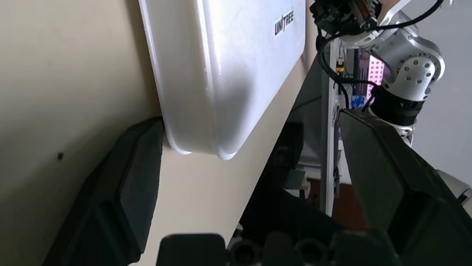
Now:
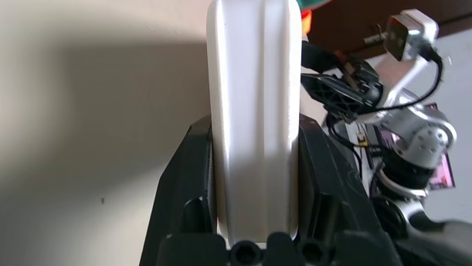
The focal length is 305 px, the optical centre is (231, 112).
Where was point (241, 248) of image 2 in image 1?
on the gripper
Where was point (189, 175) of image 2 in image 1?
on the gripper
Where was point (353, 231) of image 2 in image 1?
on the gripper
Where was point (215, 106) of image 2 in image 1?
moved
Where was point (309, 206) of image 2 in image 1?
on the gripper
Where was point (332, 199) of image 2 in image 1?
on the gripper
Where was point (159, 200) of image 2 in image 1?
on the gripper
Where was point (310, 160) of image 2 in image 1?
on the gripper
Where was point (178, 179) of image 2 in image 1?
on the gripper
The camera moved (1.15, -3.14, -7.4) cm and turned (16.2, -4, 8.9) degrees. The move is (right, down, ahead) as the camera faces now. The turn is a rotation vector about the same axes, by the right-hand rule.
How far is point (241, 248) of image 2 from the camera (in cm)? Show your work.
Match in image 1: it moves with the camera, so can't triangulate
Depth by eye ≈ 6.5 cm
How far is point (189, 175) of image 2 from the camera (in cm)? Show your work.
Match in image 1: it moves with the camera, so can't triangulate
Depth by eye ≈ 8.4 cm
